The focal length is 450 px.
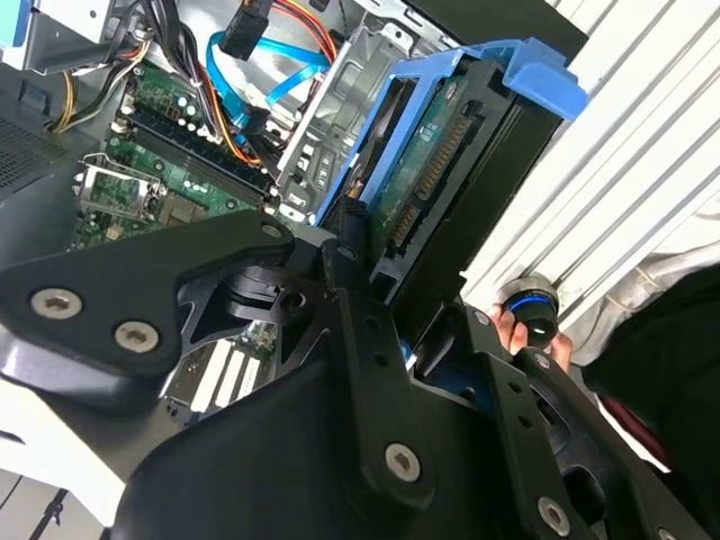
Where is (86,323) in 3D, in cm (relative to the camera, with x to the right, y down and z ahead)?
(-3.9, 0.8, 6.3)

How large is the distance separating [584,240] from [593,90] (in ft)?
0.511

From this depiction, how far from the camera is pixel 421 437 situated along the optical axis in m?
0.070

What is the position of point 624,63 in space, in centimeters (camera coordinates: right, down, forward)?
(23.4, -17.9, 38.6)

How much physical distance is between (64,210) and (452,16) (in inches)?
15.49

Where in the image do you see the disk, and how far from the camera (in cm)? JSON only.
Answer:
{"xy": [443, 169], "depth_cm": 11.3}

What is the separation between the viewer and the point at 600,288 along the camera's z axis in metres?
0.510

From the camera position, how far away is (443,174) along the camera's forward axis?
112mm

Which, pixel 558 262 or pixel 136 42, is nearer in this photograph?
pixel 136 42

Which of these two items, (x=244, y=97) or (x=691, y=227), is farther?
(x=691, y=227)

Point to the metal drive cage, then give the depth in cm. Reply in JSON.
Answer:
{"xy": [339, 124], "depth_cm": 27.5}

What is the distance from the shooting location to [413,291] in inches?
4.69

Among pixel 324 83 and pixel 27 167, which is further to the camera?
pixel 27 167

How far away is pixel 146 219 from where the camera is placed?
0.451m

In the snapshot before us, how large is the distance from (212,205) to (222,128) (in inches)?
4.33

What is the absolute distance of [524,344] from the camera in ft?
1.544

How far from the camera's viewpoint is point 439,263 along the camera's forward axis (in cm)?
11.5

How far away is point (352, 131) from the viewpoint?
27.7cm
